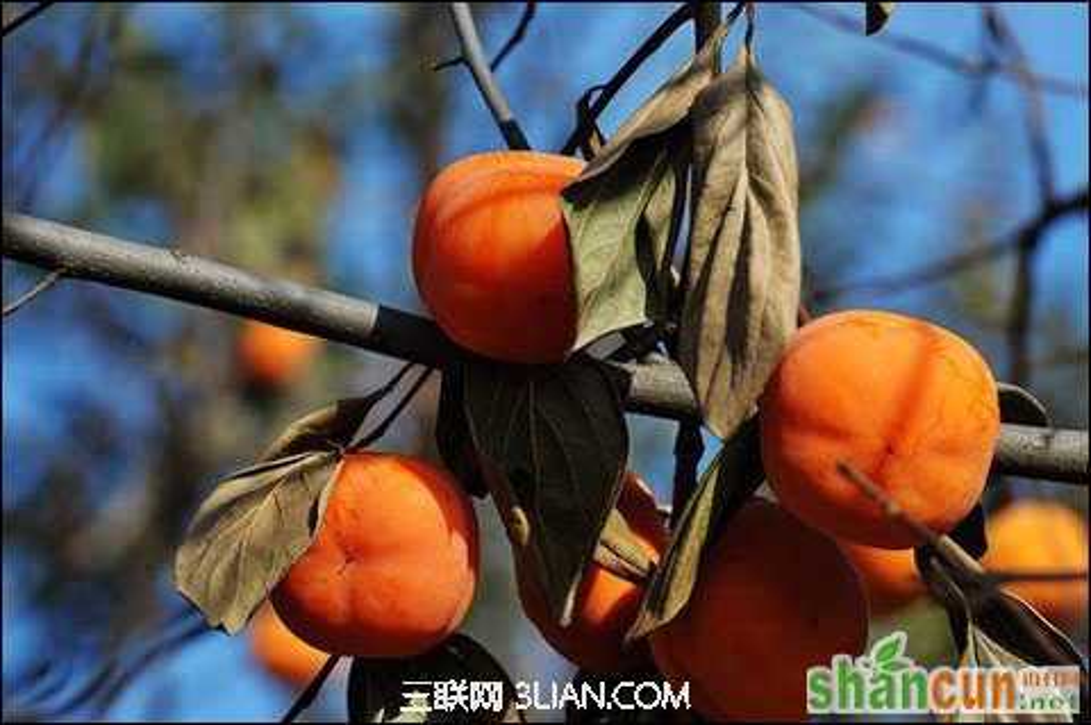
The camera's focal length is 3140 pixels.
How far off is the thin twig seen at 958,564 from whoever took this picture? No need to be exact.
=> About 89 cm
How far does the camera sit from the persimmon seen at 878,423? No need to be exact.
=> About 91 cm
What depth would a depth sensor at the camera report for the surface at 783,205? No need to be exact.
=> About 92 cm
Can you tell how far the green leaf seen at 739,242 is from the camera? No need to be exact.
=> About 91 cm
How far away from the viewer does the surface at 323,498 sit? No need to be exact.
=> About 99 cm
